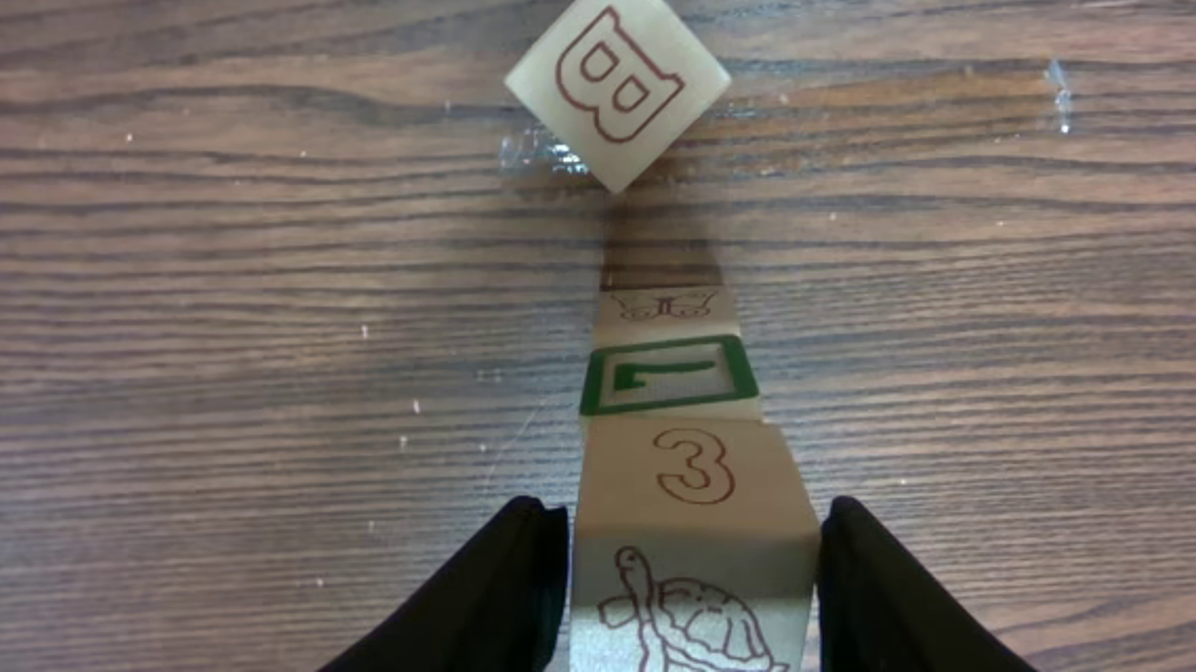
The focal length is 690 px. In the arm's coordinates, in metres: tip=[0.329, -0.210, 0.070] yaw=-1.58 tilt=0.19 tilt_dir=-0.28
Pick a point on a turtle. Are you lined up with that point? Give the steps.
Turtle: at (700, 637)
Spot straight below the gripper: (661, 536)
Error right in the picture ≈ 0.004 m
Error up in the picture ≈ -0.006 m
Picture right, in the arm's axes = (cos(yaw), sin(yaw)) = (cos(-1.58), sin(-1.58)) = (-0.009, -1.000)
Picture up, in the arm's axes = (-sin(yaw), cos(yaw)) = (1.000, -0.009)
Move = error right × picture right + error up × picture up = 0.004 × (-0.009, -1.000) + (-0.006) × (1.000, -0.009) = (-0.006, -0.004) m
New position = tip + move = (0.329, -0.210) + (-0.006, -0.004) = (0.323, -0.214) m
Length of the move = √((-0.006)² + (-0.004)²) = 0.007 m
Lined up (within 0.02 m)? 0.007 < 0.02, so yes
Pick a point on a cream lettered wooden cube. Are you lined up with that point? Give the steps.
Cream lettered wooden cube: at (616, 76)
Spot straight below the gripper: (661, 536)
Error right in the picture ≈ -0.007 m
Error up in the picture ≈ 0.063 m
Picture right, in the arm's axes = (cos(yaw), sin(yaw)) = (cos(-1.58), sin(-1.58)) = (-0.009, -1.000)
Picture up, in the arm's axes = (-sin(yaw), cos(yaw)) = (1.000, -0.009)
Move = error right × picture right + error up × picture up = -0.007 × (-0.009, -1.000) + 0.063 × (1.000, -0.009) = (0.063, 0.006) m
New position = tip + move = (0.329, -0.210) + (0.063, 0.006) = (0.392, -0.204) m
Length of the move = √(0.063² + 0.006²) = 0.063 m
Lined up (within 0.02 m)? 0.063 ≥ 0.02, so no
